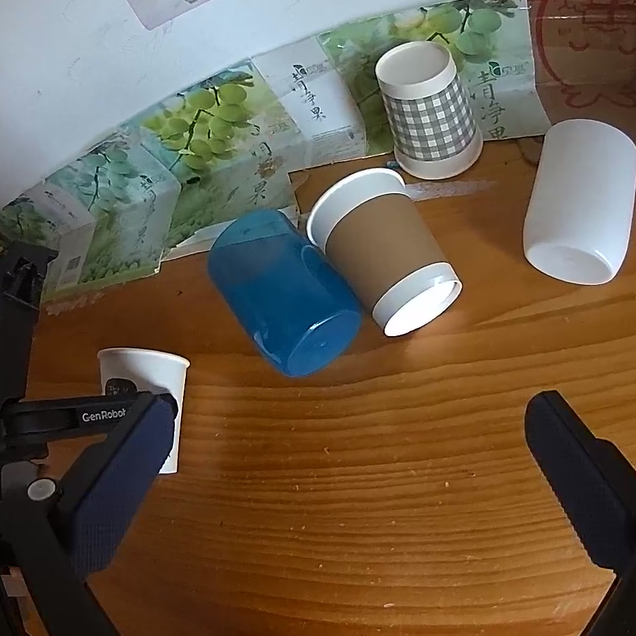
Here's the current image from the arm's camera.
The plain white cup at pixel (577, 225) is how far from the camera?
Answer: ~20.0cm
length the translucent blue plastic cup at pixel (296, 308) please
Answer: ~11.1cm
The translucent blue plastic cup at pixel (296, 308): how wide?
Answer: ~6.8cm
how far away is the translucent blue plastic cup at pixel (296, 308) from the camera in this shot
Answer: ~23.8cm
